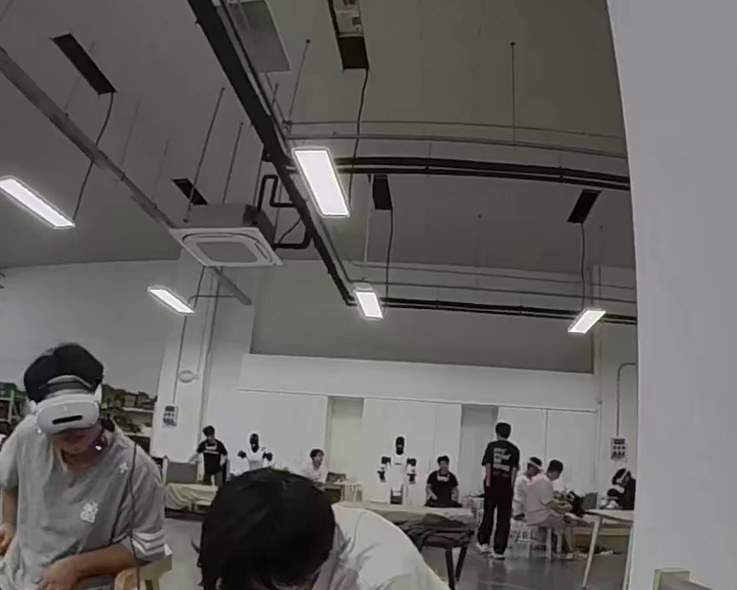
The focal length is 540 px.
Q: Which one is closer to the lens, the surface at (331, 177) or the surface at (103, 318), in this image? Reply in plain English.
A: Looks like the surface at (331, 177).
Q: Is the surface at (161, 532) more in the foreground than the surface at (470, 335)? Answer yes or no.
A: Yes
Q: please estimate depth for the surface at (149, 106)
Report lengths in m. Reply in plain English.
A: Depth: 6.70 m.
